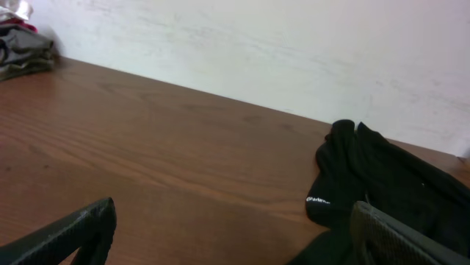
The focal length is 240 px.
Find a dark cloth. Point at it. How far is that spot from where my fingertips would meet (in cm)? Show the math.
Where the fingertips would meet: pixel (232, 219), depth ≈ 9.5 cm
Dark cloth: pixel (25, 46), depth ≈ 46.8 cm
Forward = object depth - fingertip depth = 46.8 - 9.5 = 37.3 cm
Right of the fingertips ≈ -41.1 cm
Down from the fingertips ≈ -20.2 cm
Total distance = √(forward² + right² + down²) = √(37.3² + (-41.1)² + (-20.2)²) = 59.1 cm
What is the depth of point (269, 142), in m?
0.48
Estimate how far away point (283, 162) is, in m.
0.43
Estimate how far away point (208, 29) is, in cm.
54.8
